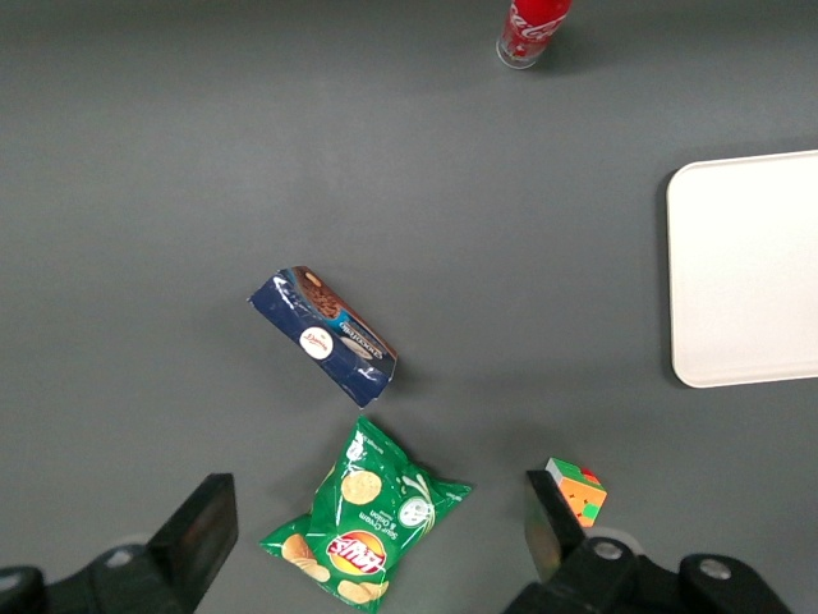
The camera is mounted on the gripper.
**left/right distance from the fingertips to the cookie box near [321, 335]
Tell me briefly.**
7.5 centimeters to the left to line up with the cookie box near [321, 335].

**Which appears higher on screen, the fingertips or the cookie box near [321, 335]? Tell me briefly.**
In the picture, the cookie box near [321, 335] appears higher than the fingertips.

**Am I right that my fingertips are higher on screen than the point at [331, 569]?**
Yes.

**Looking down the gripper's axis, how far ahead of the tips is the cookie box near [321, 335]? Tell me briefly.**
I'd say 32.2 centimeters.

